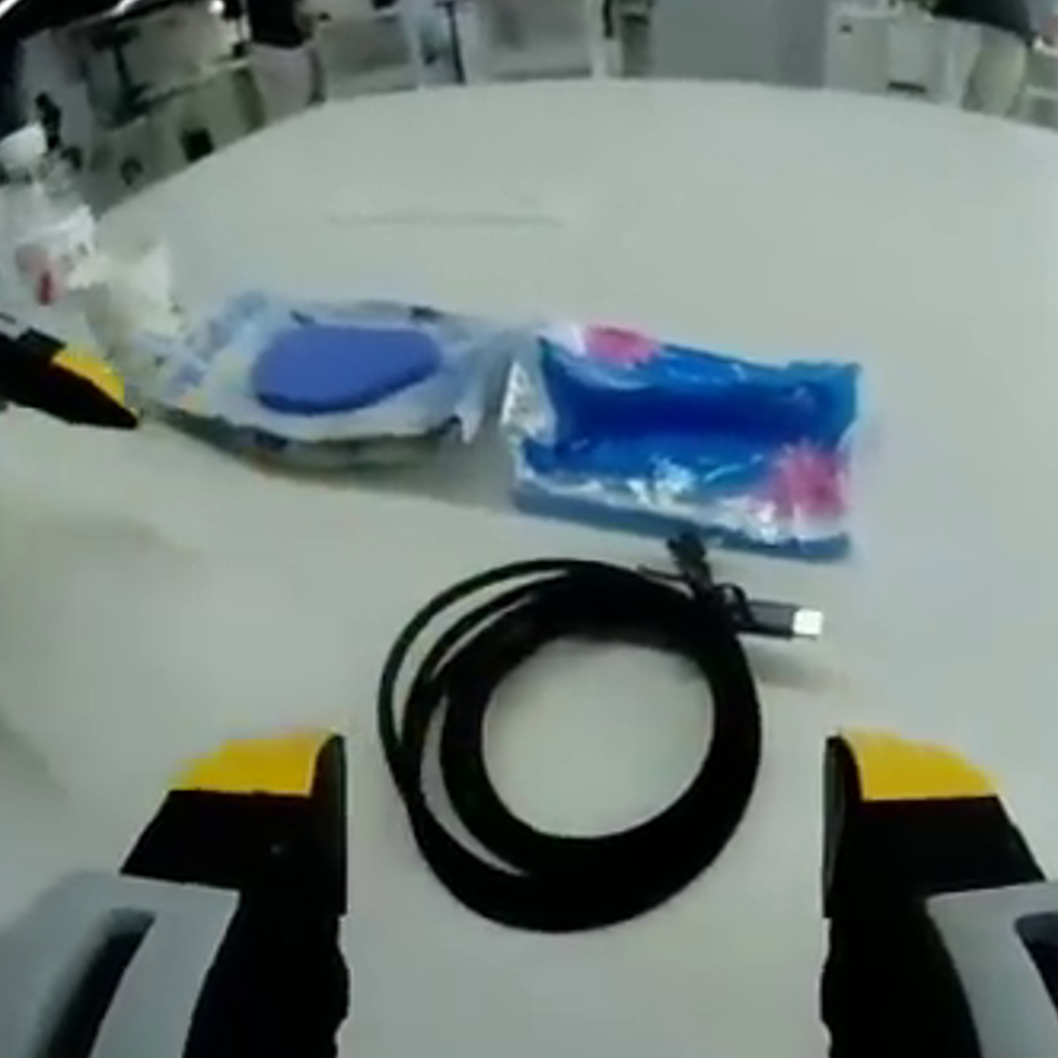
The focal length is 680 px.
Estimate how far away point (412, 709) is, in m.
0.184
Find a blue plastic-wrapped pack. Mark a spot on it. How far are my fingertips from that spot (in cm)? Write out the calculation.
Where the fingertips would meet: at (626, 712), depth: about 12.8 cm
Blue plastic-wrapped pack: at (648, 434), depth: about 26.2 cm
Ahead = object depth - fingertip depth = 26.2 - 12.8 = 13.4 cm
Right of the fingertips: about 1.9 cm
Down from the fingertips: about -5.6 cm
Straight-line distance = sqrt(ahead^2 + right^2 + down^2) = sqrt(13.4^2 + 1.9^2 + (-5.6)^2) = 14.6 cm
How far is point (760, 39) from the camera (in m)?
1.334
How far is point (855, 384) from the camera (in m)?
0.229
